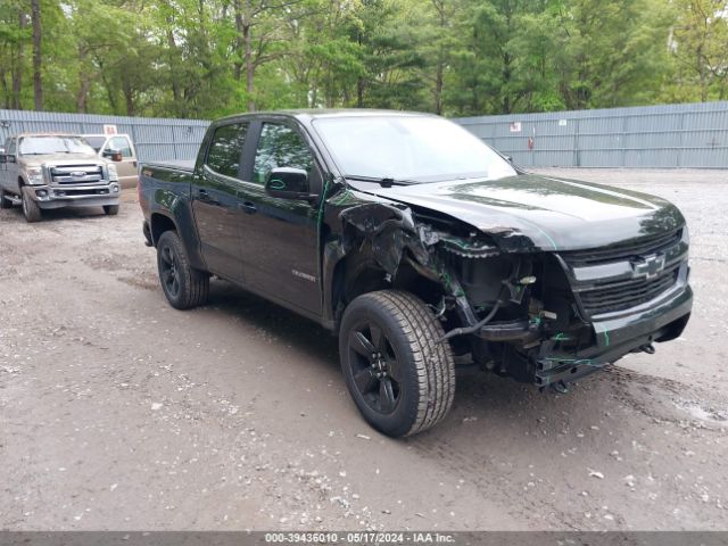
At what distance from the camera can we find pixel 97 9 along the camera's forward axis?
22984 mm

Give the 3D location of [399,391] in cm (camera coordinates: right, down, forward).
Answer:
(20, 66, 332)

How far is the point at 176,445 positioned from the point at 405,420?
134 centimetres

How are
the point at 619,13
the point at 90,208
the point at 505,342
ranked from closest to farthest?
the point at 505,342
the point at 90,208
the point at 619,13

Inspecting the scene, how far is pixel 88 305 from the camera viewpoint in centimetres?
642

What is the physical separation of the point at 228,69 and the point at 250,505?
3512 centimetres

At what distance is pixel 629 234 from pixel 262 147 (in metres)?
2.85

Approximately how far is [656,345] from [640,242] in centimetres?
202

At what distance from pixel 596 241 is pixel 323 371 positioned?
2292mm

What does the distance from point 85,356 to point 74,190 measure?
905 centimetres

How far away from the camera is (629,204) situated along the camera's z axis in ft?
11.5

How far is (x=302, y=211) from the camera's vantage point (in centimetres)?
403

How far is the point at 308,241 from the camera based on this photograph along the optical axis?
4.01m

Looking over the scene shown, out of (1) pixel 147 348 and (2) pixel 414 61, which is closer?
(1) pixel 147 348

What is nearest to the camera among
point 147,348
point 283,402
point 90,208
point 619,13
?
point 283,402

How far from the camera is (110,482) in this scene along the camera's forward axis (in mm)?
3094

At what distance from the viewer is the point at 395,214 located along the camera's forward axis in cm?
318

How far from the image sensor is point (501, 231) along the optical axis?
2.85 meters

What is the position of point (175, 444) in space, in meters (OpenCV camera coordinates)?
(-1.09, 1.00, 3.47)

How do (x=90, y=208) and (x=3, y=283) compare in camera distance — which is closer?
(x=3, y=283)

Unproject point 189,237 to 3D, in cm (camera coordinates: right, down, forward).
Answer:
(-166, -34, 569)

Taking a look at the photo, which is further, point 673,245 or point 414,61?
point 414,61

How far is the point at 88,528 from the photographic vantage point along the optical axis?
2.75 meters
